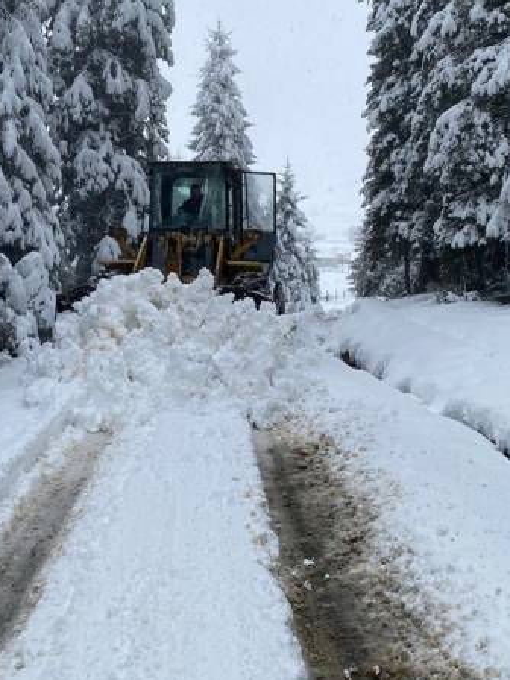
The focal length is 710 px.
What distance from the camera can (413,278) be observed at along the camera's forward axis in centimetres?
2213

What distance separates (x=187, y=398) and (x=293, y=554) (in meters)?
3.61

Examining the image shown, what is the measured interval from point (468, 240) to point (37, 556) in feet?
33.3

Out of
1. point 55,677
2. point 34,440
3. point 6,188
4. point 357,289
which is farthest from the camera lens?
point 357,289

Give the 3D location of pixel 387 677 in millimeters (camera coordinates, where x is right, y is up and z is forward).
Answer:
(565, -1463, 3184)

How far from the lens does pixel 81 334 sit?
9703 mm

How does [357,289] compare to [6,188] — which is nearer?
[6,188]

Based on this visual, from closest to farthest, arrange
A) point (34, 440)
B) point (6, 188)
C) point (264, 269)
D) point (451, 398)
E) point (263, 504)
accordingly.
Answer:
point (263, 504), point (34, 440), point (451, 398), point (6, 188), point (264, 269)

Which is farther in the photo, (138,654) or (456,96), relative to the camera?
(456,96)

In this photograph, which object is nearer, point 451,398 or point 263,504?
point 263,504

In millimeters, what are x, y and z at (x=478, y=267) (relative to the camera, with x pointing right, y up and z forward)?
(4239, 1392, 14130)

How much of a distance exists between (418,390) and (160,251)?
6954 mm

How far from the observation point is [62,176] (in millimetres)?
17328

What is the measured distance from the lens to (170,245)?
13.5 m

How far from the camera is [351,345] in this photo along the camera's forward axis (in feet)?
39.0

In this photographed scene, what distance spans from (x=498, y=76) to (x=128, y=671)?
1043 centimetres

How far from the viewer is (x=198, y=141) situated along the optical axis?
103ft

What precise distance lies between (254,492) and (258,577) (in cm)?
126

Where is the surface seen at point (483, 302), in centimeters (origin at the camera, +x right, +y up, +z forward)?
(391, 65, 1280)

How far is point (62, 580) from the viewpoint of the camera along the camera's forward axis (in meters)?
3.80

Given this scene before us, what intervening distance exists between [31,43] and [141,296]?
25.0 ft

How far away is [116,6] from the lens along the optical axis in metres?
17.1

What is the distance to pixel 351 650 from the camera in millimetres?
3409
